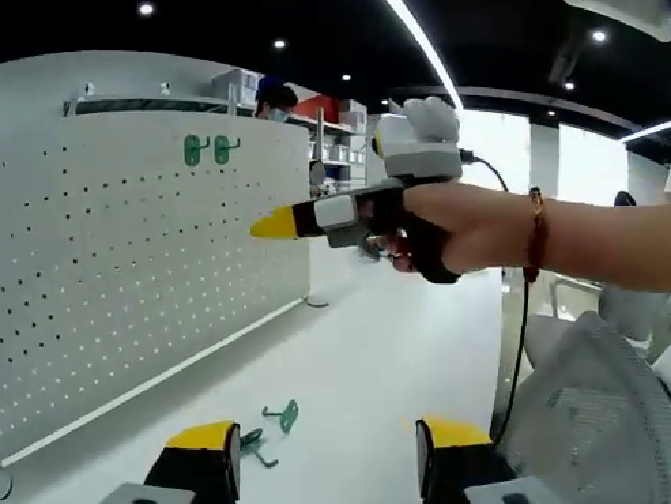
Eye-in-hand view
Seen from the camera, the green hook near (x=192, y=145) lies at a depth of thirty-three centimetres.
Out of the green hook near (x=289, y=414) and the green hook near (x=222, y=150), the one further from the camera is the green hook near (x=222, y=150).
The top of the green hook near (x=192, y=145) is thirty-three centimetres above the table.
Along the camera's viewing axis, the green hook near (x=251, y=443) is twenty-eight centimetres out.
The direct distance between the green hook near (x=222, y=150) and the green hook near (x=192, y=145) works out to five centimetres.
